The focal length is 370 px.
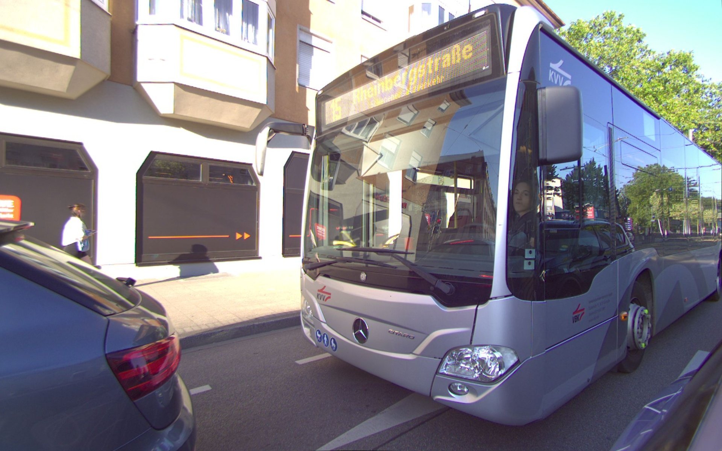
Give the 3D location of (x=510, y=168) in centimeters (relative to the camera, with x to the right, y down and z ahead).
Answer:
(91, -30, 219)

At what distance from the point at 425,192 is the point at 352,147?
0.86m

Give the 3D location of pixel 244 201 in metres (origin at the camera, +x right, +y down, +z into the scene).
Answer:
(-2.93, -0.50, 9.83)

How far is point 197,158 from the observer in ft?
29.5

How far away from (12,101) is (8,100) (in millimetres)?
58

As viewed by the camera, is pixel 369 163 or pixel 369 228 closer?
pixel 369 163

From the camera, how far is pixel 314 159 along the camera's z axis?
13.2 ft

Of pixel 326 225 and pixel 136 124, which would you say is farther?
pixel 136 124

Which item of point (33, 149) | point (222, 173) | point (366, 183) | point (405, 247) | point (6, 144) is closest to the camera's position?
point (405, 247)

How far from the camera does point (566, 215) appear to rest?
10.8ft

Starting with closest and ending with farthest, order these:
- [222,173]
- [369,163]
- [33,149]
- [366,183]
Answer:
[369,163] → [366,183] → [33,149] → [222,173]

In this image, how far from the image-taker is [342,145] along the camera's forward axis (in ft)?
12.7

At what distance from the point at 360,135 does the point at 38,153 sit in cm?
758

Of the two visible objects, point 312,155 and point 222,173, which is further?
point 222,173

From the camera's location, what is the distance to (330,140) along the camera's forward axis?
3.91m

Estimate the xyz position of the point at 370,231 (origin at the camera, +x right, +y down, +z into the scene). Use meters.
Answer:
(0.18, 0.12, 4.70)

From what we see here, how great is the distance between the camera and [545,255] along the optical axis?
2.98 m

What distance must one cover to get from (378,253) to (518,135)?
4.27 ft

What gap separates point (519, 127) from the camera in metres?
2.77

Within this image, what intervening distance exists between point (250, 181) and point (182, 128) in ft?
7.68

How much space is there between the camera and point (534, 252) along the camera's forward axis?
297 centimetres

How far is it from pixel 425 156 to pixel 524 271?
2.76 m

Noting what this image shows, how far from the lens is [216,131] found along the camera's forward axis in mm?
9252
